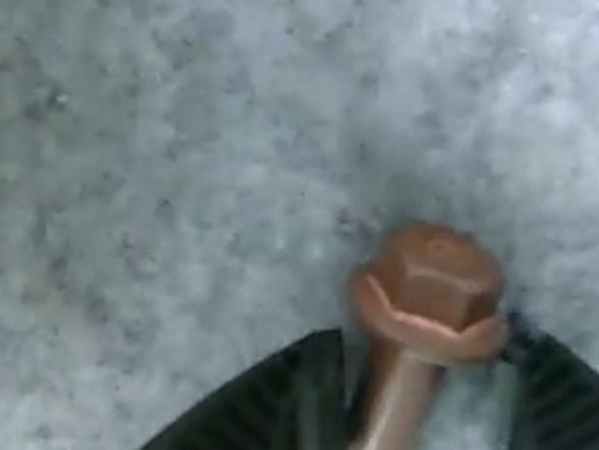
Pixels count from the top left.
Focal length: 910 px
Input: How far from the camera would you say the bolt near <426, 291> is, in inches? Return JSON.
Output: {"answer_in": 4.1}
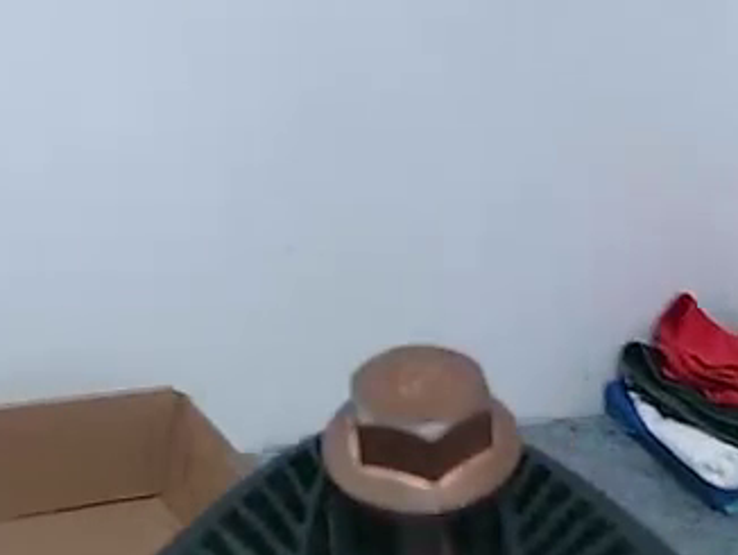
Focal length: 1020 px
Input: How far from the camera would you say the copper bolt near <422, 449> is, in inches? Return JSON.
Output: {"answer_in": 4.5}
